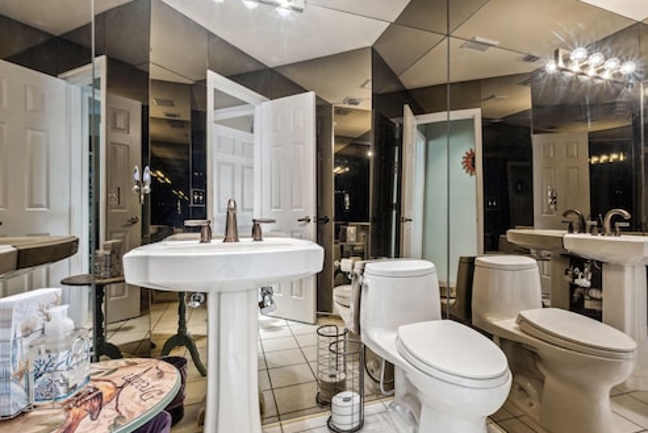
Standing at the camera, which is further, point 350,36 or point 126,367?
point 350,36

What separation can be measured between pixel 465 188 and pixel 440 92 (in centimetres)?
61

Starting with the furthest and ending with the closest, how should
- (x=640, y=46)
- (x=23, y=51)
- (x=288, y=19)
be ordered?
(x=288, y=19)
(x=23, y=51)
(x=640, y=46)

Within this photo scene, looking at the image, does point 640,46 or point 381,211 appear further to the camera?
point 381,211

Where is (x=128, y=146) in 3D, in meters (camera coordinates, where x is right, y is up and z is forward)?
(-0.89, 0.33, 1.69)

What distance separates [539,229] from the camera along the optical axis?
1397mm

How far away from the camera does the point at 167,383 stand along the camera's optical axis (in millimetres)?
1050

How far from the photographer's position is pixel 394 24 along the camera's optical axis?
2.00m

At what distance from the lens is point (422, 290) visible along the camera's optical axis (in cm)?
172

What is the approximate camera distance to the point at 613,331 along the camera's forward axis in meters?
1.03

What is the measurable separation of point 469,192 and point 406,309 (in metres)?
0.74

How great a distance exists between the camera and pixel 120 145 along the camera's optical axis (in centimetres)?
168

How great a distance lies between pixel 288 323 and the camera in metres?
1.96

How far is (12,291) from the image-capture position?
1.45m

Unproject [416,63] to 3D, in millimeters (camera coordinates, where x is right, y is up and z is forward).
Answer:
(581, 949, 2033)

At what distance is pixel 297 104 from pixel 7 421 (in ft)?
5.29

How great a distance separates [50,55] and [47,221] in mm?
688

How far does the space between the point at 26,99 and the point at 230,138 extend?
77cm

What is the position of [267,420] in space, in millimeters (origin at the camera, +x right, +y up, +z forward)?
(-267, -1014, 1760)

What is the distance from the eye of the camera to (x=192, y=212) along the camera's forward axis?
174cm

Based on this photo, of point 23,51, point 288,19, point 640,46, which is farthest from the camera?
point 288,19

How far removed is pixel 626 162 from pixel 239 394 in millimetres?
1598

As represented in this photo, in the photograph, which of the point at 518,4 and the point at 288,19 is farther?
the point at 288,19
